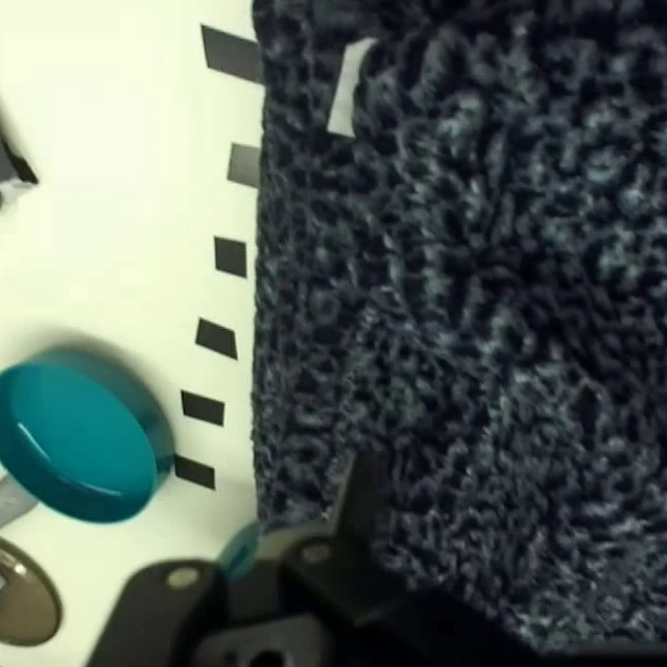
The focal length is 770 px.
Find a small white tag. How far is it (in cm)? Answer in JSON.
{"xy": [341, 105], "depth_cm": 23.3}
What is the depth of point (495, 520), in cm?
28.5
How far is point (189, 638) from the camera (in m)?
0.097
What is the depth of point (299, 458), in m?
0.311
